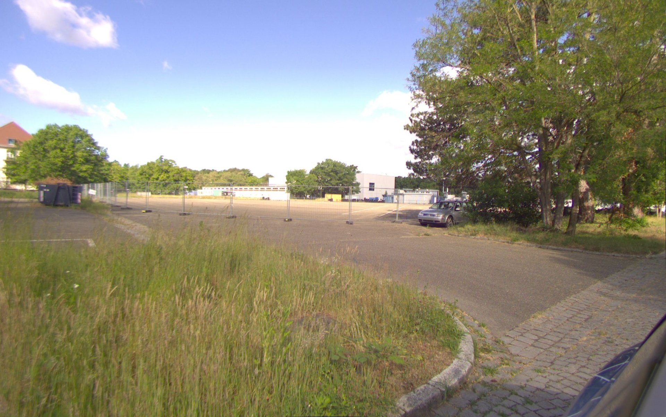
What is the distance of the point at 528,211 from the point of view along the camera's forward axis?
15.5m

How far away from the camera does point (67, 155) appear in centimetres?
6276

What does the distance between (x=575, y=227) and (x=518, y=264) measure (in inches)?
488

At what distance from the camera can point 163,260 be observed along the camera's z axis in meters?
4.80

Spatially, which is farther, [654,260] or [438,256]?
[654,260]

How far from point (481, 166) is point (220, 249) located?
73.9 feet

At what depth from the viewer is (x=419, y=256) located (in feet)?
28.6

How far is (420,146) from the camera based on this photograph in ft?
84.6

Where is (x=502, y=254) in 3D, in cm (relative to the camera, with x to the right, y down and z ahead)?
(480, 134, 950)

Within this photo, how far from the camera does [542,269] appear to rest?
7.71 m

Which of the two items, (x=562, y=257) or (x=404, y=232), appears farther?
(x=404, y=232)

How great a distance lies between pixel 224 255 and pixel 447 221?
599 inches

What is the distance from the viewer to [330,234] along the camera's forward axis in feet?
43.7

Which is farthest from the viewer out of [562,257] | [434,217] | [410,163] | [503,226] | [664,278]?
[410,163]

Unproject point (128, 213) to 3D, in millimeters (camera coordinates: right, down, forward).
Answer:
(-12203, 530, 20991)

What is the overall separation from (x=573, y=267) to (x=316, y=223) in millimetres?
11643

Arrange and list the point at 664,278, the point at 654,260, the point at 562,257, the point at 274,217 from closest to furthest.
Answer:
the point at 664,278 < the point at 562,257 < the point at 654,260 < the point at 274,217

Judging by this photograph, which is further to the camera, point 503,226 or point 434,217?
point 434,217

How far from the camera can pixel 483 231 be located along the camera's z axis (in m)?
14.3

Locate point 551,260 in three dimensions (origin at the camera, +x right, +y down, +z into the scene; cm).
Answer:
(575, 139, 891)

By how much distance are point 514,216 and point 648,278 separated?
9.13 m

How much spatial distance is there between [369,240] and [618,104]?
7.70 meters

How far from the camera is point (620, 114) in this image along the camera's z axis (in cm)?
1010
